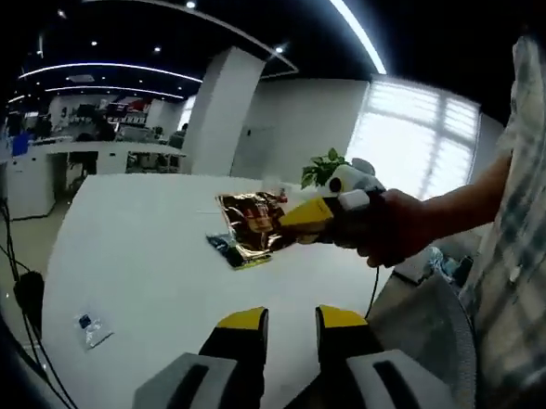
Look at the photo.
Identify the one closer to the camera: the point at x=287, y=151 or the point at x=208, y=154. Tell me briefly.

It's the point at x=208, y=154.

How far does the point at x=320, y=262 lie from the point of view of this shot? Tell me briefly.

About 0.50 metres from the camera.

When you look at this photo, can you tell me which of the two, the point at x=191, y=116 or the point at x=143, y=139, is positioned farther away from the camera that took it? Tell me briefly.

The point at x=143, y=139, it's more distant.

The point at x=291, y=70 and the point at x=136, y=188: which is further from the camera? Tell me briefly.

I'd go with the point at x=291, y=70.

